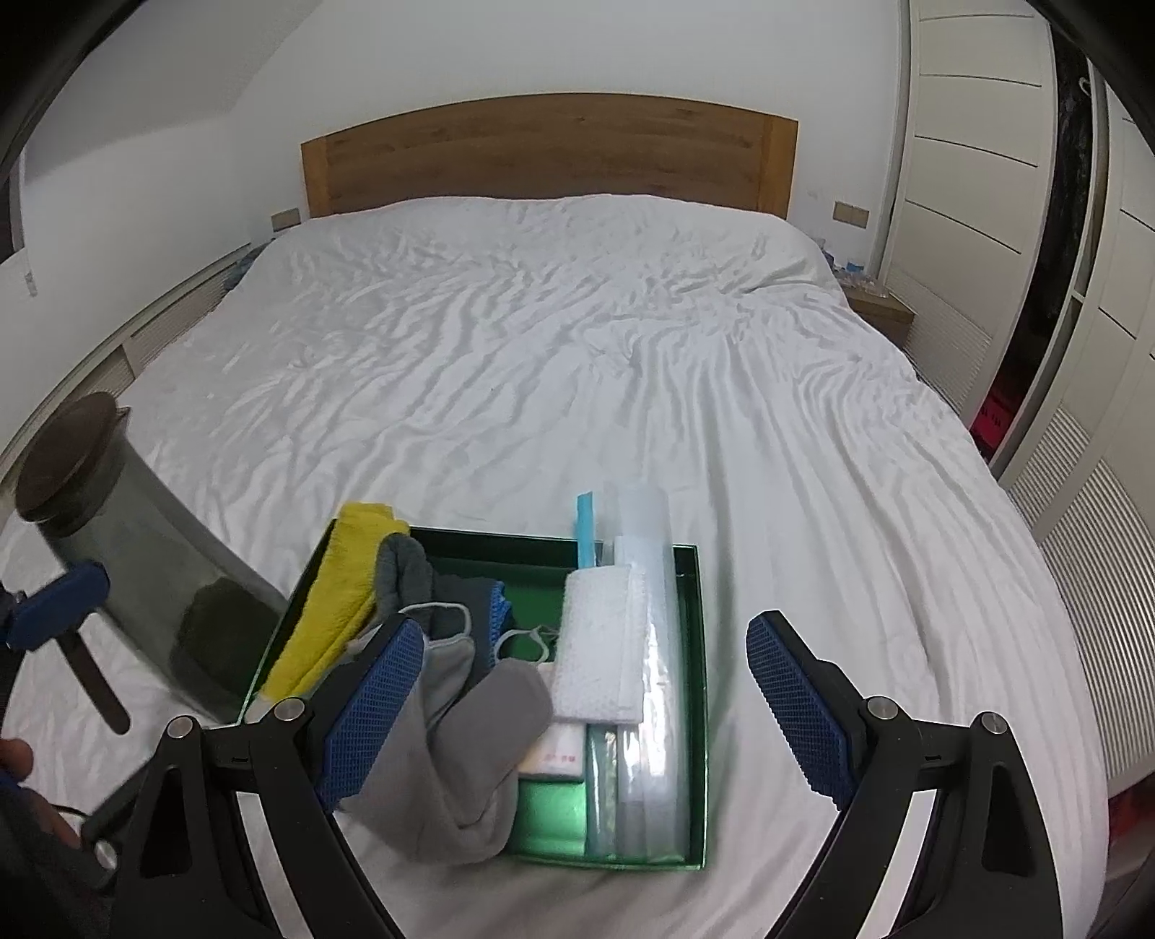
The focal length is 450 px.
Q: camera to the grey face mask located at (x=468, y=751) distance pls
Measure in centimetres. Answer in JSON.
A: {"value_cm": 19.0}
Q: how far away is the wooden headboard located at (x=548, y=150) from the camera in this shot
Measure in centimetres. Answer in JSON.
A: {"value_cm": 112.2}
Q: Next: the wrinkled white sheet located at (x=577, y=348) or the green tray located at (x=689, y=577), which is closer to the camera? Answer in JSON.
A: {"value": "green tray"}
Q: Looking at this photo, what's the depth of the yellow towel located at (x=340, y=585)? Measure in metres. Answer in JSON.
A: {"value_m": 0.279}
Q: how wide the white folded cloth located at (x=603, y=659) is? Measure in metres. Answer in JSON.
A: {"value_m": 0.056}
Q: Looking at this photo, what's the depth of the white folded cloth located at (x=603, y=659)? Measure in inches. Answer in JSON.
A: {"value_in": 10.3}
